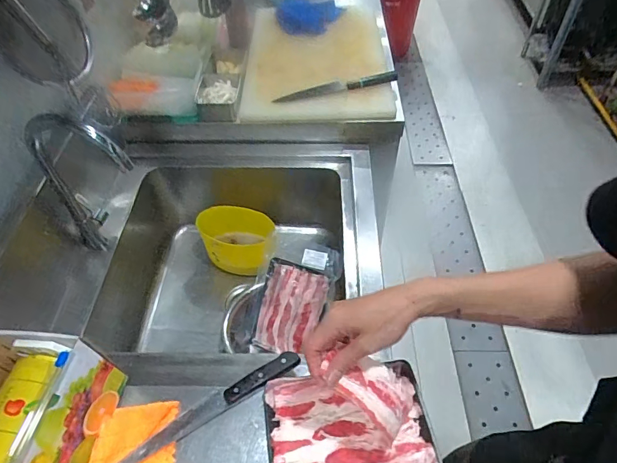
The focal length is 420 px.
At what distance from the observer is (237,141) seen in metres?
1.072

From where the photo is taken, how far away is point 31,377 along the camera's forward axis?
1.762ft

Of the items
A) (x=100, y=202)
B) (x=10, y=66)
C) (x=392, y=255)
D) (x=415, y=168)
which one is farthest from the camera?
(x=415, y=168)

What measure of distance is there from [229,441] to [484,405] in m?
1.067

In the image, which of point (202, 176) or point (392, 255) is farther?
point (392, 255)

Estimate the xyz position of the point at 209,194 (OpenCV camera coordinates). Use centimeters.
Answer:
(-27.0, -10.0, 113.5)

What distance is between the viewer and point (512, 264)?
2175mm

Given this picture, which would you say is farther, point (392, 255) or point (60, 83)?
point (392, 255)

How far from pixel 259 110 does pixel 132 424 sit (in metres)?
0.760

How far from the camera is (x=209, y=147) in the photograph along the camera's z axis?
1.069m

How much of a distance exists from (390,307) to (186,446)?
363mm

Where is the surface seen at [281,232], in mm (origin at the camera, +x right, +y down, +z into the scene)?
(-79, 4, 1230)

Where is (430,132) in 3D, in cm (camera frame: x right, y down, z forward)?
(65.1, -52.6, 221.1)

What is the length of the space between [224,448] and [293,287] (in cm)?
42.0

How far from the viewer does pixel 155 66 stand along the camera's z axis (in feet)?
4.335

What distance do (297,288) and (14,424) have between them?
570mm

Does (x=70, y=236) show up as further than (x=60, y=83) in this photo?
Yes

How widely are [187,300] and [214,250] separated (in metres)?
0.155

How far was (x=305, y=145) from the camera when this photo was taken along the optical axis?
106.9cm

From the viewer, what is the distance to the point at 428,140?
7.086ft

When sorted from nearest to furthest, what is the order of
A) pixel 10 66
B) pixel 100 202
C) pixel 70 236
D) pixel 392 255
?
pixel 10 66, pixel 70 236, pixel 100 202, pixel 392 255

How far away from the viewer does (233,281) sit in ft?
3.784

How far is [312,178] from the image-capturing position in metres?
1.071
